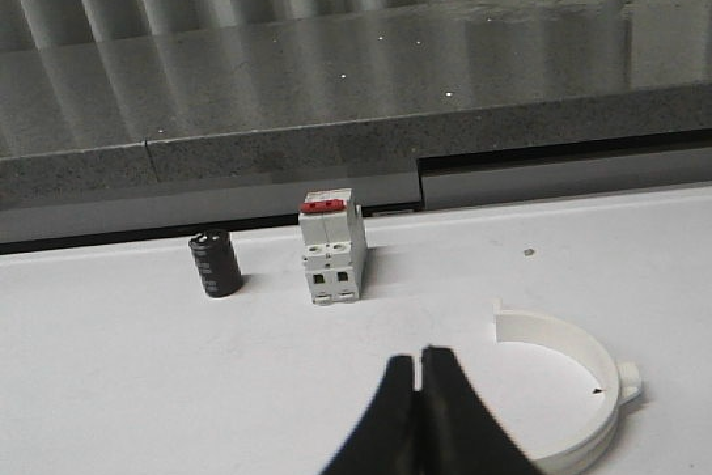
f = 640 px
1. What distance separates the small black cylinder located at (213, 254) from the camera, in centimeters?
49.1 cm
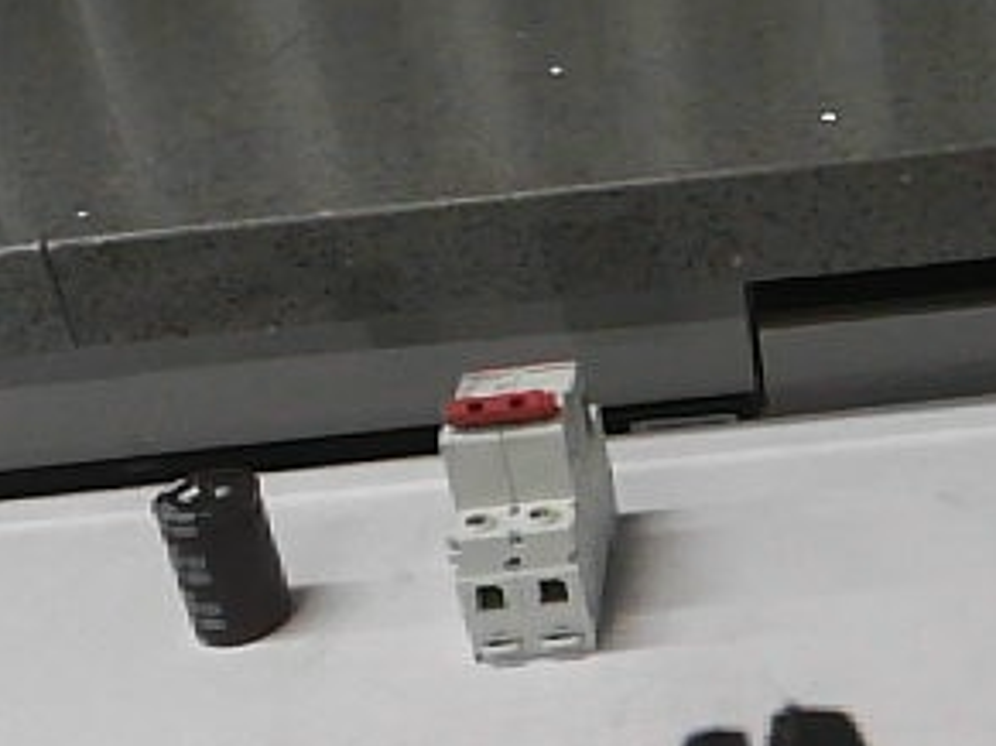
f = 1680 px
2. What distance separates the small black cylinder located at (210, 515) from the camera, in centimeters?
48.9 cm
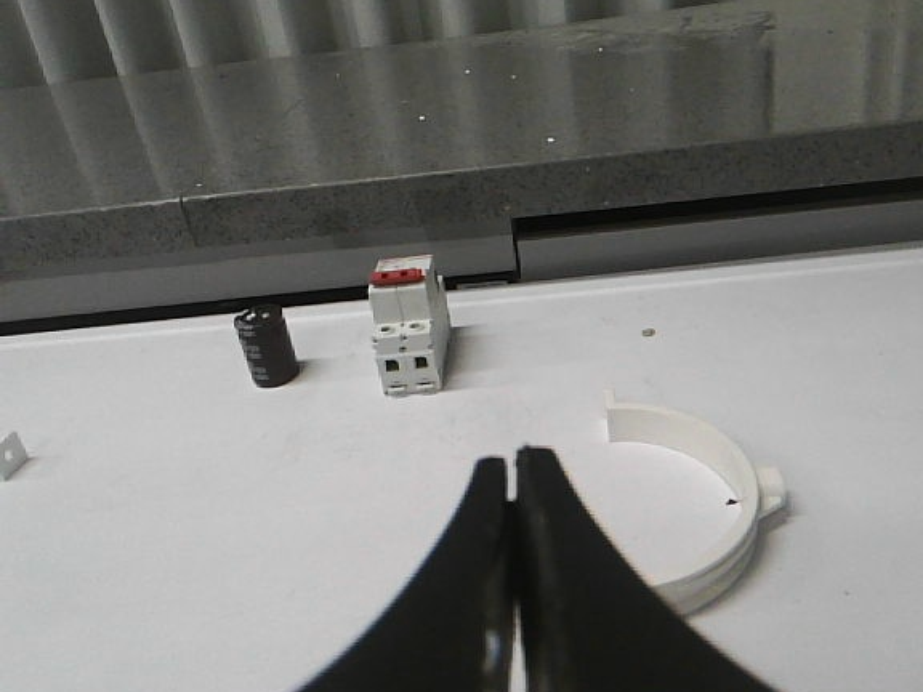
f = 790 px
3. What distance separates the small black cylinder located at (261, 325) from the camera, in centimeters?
49.0 cm
